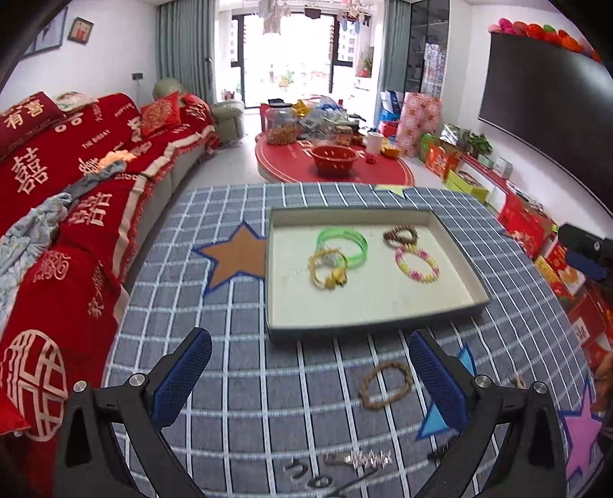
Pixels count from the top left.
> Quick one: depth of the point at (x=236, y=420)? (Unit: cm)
Around 17.9cm.
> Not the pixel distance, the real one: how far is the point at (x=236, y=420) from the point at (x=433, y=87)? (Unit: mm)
Around 3160mm.
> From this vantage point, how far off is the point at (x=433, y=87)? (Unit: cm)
Around 189.9cm.
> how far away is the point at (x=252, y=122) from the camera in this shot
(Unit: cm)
Around 327.5cm.
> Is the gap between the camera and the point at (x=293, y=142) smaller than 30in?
No.
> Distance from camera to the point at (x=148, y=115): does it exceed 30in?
Yes.
